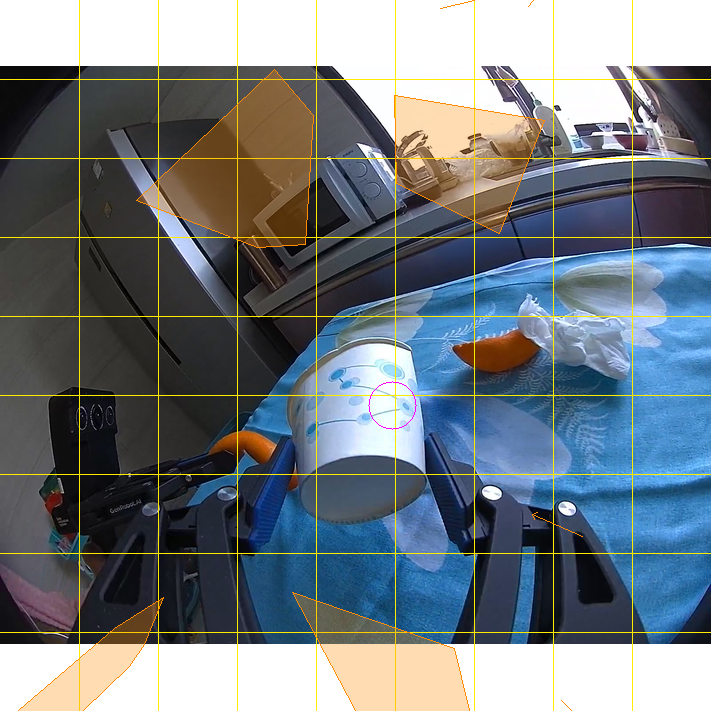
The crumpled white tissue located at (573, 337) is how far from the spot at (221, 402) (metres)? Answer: 1.223m
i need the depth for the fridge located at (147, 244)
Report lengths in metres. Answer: 0.611m
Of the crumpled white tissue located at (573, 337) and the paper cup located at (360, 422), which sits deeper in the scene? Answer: the crumpled white tissue
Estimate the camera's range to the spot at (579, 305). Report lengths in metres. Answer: 0.187m
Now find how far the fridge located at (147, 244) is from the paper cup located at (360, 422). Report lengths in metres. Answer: 0.954m
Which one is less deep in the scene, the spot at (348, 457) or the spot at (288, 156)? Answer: the spot at (348, 457)
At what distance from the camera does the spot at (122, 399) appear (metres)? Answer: 1.058m
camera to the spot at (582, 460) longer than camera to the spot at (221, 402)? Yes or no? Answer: no
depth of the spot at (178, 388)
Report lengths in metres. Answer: 1.170m
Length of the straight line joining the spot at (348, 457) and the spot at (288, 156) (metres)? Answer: 1.300m
